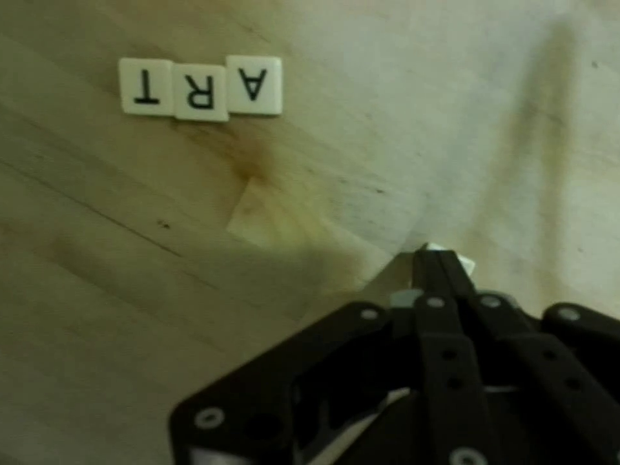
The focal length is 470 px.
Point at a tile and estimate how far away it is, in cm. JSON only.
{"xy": [253, 72], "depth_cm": 16.1}
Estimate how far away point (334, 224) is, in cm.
17.6
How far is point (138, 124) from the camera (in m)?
0.172
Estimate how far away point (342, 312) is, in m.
0.120
